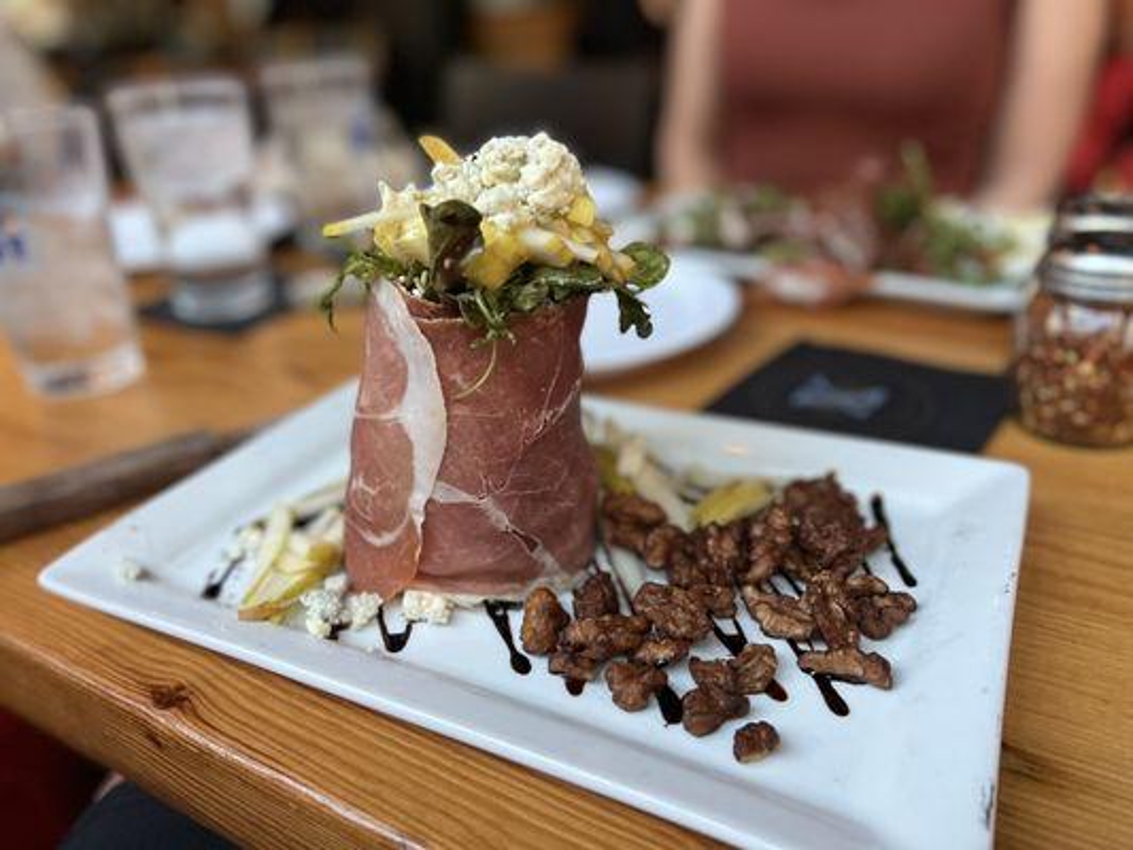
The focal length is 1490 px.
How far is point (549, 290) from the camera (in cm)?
49.5
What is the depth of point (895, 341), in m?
0.725
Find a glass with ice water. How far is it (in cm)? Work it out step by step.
Position in the image: (198, 190)
Edge pixels: (168, 81), (232, 319)
Size in the image = √((232 − 168)² + (319 − 81)²) = 246 px
True size ≈ 13.1 cm
Distance = focal length × true size / size in the image = 1490 × 13.1 / 246 = 79.3 cm
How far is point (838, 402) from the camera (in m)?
0.664
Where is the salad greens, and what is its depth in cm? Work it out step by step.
Position in the image: (515, 290)
Edge pixels: (345, 264), (660, 281)
Size in the image = √((660 − 345)² + (281 − 264)²) = 315 px
True size ≈ 10.4 cm
Distance = focal length × true size / size in the image = 1490 × 10.4 / 315 = 49.2 cm
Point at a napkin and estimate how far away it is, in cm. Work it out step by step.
Position in the image: (872, 398)
Edge pixels: (713, 402), (1008, 411)
Size in the image = √((1008 − 713)² + (411 − 402)²) = 295 px
True size ≈ 13.2 cm
Distance = focal length × true size / size in the image = 1490 × 13.2 / 295 = 66.7 cm
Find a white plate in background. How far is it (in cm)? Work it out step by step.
Position in the image: (883, 277)
Edge pixels: (615, 234), (1023, 302)
Size in the image = √((1023 − 615)² + (302 − 234)²) = 414 px
True size ≈ 20.8 cm
Distance = focal length × true size / size in the image = 1490 × 20.8 / 414 = 74.9 cm
